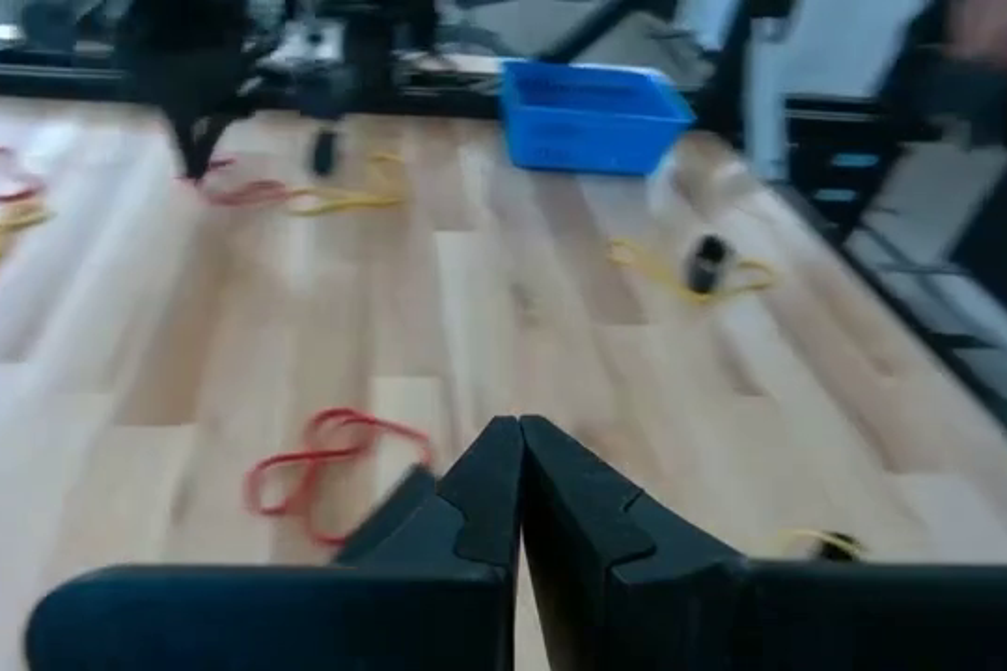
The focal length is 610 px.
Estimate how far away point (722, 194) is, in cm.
52.8
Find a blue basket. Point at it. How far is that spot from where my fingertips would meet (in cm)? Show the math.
Where the fingertips would meet: pixel (524, 446), depth ~ 11.0 cm
Blue basket: pixel (599, 120), depth ~ 49.0 cm
Ahead = object depth - fingertip depth = 49.0 - 11.0 = 38.0 cm
Right of the fingertips ~ 9.7 cm
Down from the fingertips ~ -19.9 cm
Straight-line distance = sqrt(ahead**2 + right**2 + down**2) = sqrt(38.0**2 + 9.7**2 + (-19.9)**2) = 44.0 cm
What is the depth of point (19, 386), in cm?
29.8
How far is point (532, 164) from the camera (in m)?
0.52
